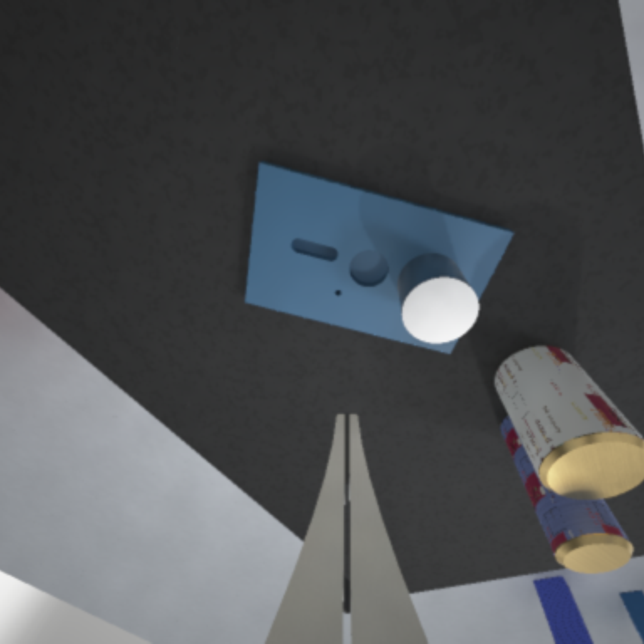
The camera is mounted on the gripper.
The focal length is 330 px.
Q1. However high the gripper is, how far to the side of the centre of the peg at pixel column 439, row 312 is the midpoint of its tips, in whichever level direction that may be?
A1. 59 millimetres

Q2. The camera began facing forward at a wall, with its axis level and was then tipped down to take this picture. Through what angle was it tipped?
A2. 58°

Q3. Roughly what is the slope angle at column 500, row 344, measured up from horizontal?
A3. 0°

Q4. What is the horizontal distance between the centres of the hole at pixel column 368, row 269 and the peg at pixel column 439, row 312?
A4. 52 millimetres

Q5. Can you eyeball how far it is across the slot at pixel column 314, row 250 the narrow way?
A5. 12 millimetres

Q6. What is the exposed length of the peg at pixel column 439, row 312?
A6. 51 millimetres

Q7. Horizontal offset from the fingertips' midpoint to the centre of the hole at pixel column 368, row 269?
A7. 12 millimetres

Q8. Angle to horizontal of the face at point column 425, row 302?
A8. 0°

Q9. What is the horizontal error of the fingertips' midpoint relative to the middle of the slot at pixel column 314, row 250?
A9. 44 millimetres

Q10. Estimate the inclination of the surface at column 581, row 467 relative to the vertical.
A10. 90°

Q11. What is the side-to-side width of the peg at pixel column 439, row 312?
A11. 53 millimetres

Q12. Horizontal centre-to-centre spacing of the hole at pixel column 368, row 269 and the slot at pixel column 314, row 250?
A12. 48 millimetres

